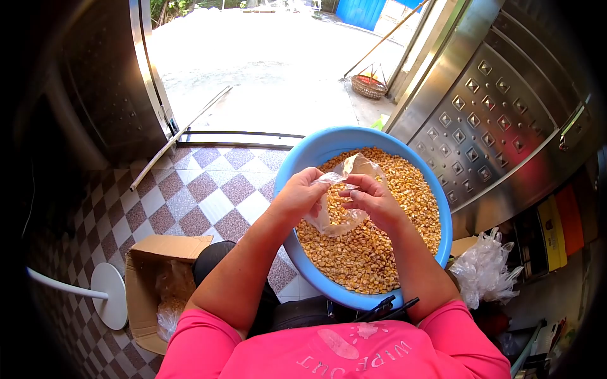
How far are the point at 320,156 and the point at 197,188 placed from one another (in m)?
0.699

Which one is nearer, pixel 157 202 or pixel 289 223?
pixel 289 223

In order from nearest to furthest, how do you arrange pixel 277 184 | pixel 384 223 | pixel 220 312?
pixel 220 312, pixel 384 223, pixel 277 184

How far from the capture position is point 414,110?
726 millimetres

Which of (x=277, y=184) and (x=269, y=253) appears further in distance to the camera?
(x=277, y=184)

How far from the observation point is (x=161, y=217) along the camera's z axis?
719 millimetres

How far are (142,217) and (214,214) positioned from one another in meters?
0.426

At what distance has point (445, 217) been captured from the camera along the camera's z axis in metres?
0.440

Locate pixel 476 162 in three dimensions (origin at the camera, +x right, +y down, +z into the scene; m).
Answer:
(0.618, -0.123, 0.543)

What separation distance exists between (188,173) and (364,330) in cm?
102.3

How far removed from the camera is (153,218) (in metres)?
0.704

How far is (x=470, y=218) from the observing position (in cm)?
66.1

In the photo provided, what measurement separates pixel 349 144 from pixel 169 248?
0.627m

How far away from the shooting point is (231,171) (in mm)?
935

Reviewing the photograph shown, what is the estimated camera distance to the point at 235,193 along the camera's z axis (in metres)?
0.880

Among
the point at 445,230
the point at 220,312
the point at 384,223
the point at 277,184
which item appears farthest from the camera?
the point at 445,230

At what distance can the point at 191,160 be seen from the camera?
90.1 cm

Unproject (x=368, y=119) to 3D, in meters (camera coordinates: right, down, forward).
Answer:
(0.509, -0.709, 1.677)

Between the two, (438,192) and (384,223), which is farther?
(438,192)

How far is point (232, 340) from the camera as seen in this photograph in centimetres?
19.9

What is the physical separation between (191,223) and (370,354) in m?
0.862

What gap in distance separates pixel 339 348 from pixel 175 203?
92.8 cm

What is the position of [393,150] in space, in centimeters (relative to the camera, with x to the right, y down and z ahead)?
(23.0, -12.7, 52.3)
